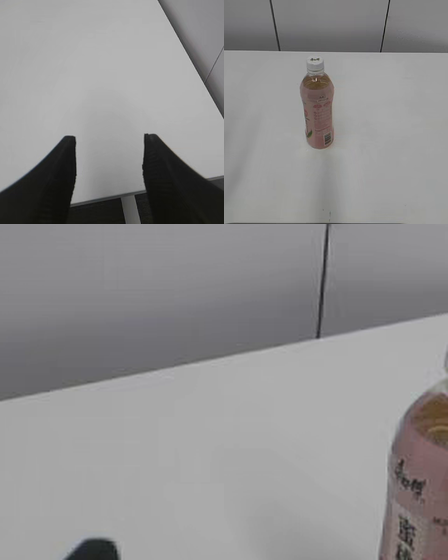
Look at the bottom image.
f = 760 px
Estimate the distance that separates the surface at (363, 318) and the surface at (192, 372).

Estimated: 26 centimetres.

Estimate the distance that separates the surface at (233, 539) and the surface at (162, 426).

Estimated: 15 centimetres.

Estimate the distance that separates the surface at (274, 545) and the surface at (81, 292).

Estimated: 34 centimetres.

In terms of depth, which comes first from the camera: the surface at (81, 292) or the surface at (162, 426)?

The closer one is the surface at (162, 426).

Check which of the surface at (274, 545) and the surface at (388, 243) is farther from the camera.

The surface at (388, 243), I'd say.

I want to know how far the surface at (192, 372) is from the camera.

The surface at (192, 372) sits about 72 centimetres away.

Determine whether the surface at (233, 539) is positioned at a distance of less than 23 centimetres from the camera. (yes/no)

no

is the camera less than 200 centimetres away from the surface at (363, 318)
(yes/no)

yes

